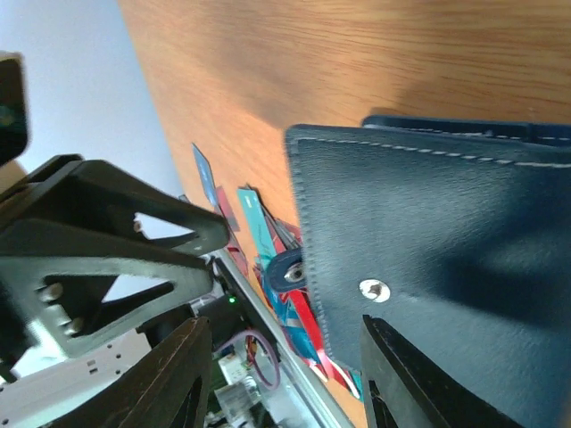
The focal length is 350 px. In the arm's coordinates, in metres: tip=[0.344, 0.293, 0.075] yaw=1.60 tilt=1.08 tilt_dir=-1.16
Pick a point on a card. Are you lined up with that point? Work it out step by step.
Card: at (205, 171)
Spot straight below the gripper: (381, 283)
Gap right in the picture ≈ -0.292 m
Gap up in the picture ≈ -0.167 m (as if seen from straight overhead; perspective puts the point's pixel above the landing spot)
Picture right, in the arm's axes = (cos(yaw), sin(yaw)) = (cos(1.60), sin(1.60)) = (-0.029, 1.000)
Picture up, in the arm's axes = (-sin(yaw), cos(yaw)) = (-1.000, -0.029)
Move = gap right * picture right + gap up * picture up = -0.292 * (-0.029, 1.000) + (-0.167) * (-1.000, -0.029) = (0.175, -0.287) m
Target = tip + move = (0.344, 0.293) + (0.175, -0.287) = (0.519, 0.006) m
Length of the move = sqrt(0.175^2 + (-0.287)^2) = 0.336 m
Lined up (within 0.02 m)? 0.336 >= 0.02, so no
